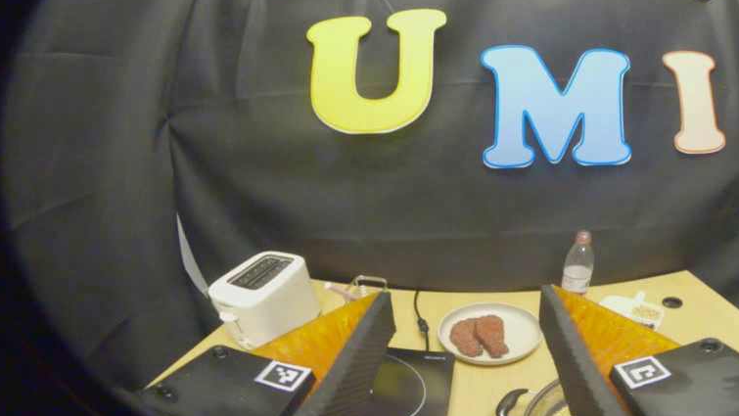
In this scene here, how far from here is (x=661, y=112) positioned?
0.43 metres

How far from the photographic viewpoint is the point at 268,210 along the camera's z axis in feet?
2.79

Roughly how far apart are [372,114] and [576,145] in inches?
17.94

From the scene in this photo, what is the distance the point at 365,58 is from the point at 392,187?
0.34 metres

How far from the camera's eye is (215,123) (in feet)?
2.69

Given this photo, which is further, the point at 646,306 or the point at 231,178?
the point at 231,178

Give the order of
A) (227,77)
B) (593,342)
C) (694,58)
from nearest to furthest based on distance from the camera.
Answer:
1. (593,342)
2. (694,58)
3. (227,77)

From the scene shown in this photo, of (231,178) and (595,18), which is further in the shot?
(231,178)

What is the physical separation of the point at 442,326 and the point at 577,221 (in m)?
0.40

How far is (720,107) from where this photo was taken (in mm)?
339

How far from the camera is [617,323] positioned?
8.7 cm

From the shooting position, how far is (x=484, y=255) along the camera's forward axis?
69.9 cm

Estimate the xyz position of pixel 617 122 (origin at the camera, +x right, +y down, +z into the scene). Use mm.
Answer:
(512, -189, 477)

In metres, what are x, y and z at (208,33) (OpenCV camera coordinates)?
(-0.563, -0.558, 0.748)

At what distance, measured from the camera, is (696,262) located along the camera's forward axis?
494mm

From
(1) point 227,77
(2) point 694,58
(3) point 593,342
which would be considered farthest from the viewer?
(1) point 227,77

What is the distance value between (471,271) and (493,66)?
1.795 ft

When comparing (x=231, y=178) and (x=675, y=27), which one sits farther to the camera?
(x=231, y=178)

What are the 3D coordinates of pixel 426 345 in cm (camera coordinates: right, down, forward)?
(8.8, 30.6, 55.0)

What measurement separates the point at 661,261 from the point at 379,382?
0.75 metres

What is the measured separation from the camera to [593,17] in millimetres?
422

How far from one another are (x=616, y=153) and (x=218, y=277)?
122.5 centimetres

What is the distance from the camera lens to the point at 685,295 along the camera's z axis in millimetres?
430
